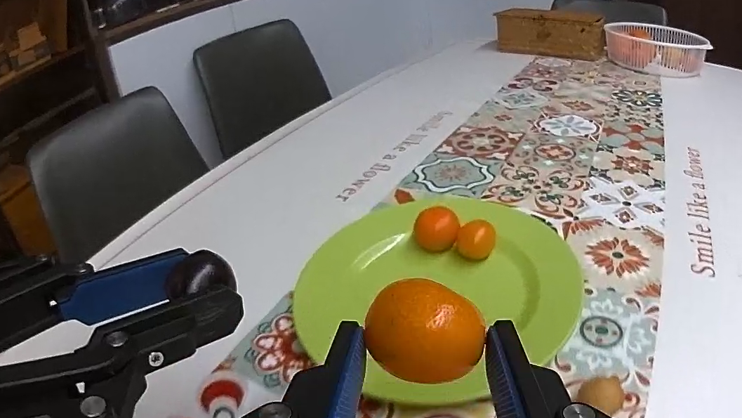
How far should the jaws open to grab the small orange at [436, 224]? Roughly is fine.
38 mm
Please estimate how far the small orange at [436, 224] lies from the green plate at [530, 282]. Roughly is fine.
91 mm
